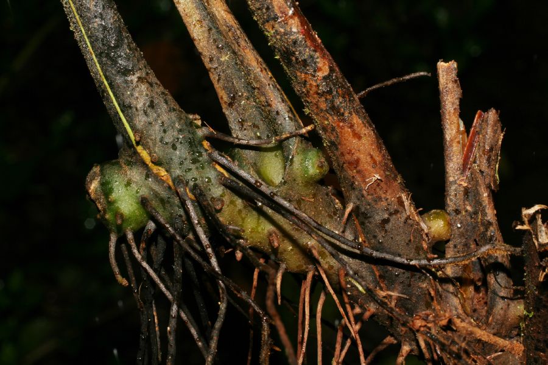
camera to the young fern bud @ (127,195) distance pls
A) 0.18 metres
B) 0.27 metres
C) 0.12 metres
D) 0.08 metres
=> A
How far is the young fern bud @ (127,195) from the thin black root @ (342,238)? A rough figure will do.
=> 0.05 metres.
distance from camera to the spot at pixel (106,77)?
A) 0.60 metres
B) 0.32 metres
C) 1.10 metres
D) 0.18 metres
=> D
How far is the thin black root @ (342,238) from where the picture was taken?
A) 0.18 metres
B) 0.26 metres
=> A
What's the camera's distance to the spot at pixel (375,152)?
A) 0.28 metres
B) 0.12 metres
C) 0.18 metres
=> C
